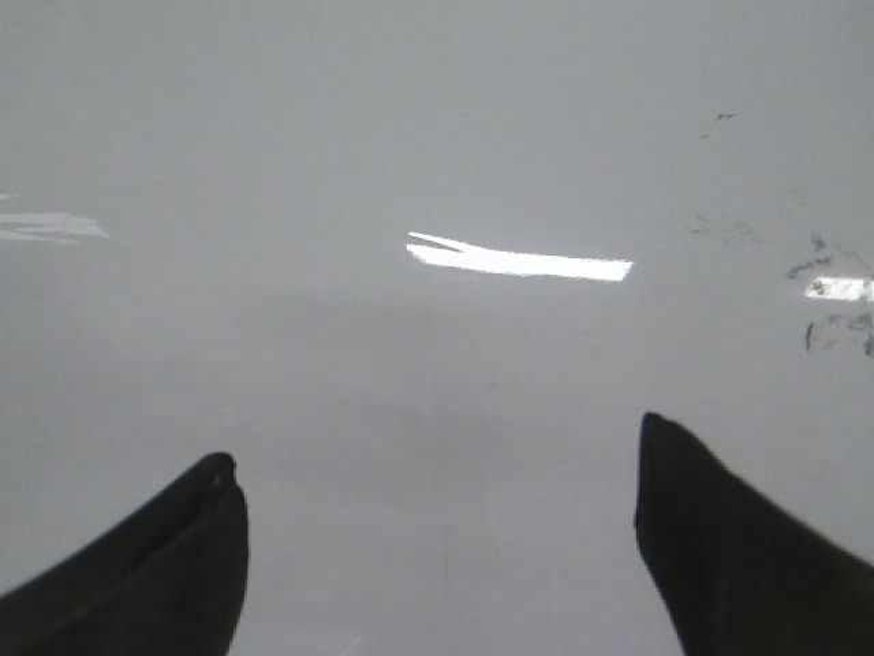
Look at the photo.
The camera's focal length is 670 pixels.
Input: How much more forward travel do the fingers need to be level with the glossy pale grey whiteboard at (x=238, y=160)? I need it in meters. Tell me briefly.
Output: Close to 0.256 m.
Input: In which lateral direction, left or right, does the glossy pale grey whiteboard sit relative to the gripper? Tell me briefly.
Output: Left for the glossy pale grey whiteboard.
Input: image from the wrist: is it up or down to get on the glossy pale grey whiteboard
Answer in a sentence.
Output: The gripper should go up.
